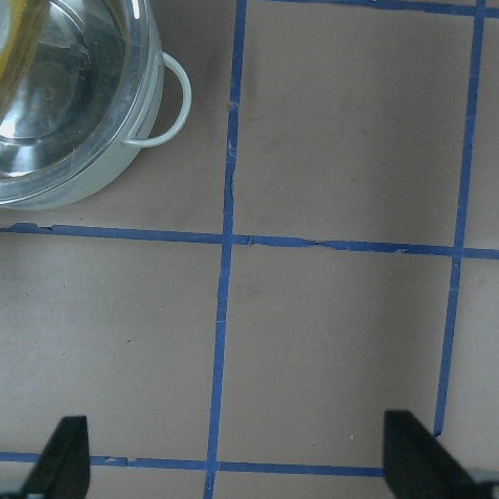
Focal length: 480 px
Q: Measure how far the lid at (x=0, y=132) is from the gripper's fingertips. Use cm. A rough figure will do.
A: 36 cm
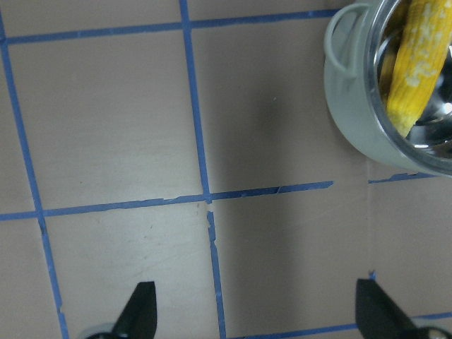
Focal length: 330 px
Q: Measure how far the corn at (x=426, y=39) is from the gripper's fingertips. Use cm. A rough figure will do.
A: 39 cm
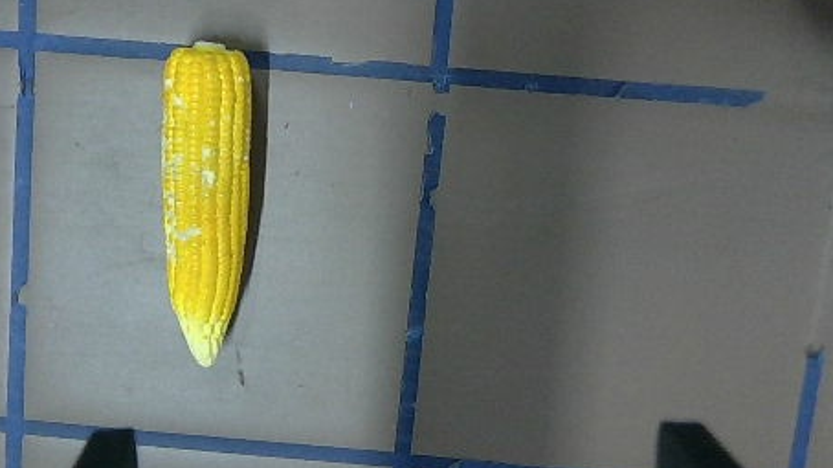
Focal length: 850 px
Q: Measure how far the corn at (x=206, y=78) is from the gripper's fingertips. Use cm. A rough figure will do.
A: 32 cm
